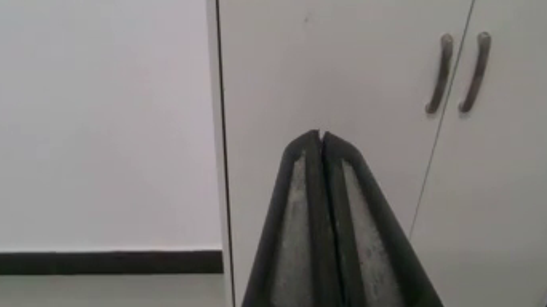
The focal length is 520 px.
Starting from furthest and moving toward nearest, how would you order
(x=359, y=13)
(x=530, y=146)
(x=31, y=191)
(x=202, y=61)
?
(x=31, y=191) > (x=202, y=61) > (x=530, y=146) > (x=359, y=13)

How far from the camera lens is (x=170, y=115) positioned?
3.326ft

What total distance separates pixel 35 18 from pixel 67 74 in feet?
0.360

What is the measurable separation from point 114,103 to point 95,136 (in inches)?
3.68

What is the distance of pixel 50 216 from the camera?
3.847 ft

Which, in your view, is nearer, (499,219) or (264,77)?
(264,77)

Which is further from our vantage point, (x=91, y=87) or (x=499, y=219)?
(x=91, y=87)

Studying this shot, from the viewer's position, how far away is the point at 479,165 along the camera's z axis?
71.7 cm

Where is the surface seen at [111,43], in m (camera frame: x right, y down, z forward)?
(-0.281, -0.189, 0.916)

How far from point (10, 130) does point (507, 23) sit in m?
0.895

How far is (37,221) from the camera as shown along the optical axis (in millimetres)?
1178

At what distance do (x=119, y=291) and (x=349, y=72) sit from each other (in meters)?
0.901

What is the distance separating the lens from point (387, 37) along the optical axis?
0.585 meters

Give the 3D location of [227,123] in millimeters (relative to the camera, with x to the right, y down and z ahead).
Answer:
(-55, -35, 634)

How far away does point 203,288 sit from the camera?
1.268 m

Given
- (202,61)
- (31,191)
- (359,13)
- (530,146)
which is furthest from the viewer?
(31,191)

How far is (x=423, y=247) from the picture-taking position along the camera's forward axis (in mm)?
821

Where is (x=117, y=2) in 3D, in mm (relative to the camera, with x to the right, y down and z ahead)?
(-256, -248, 871)

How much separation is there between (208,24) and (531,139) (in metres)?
0.453

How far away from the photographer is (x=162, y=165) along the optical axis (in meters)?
1.092

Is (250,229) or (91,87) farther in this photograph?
(91,87)

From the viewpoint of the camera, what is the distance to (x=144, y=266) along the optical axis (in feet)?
4.166

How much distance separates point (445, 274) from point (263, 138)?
42.9 centimetres
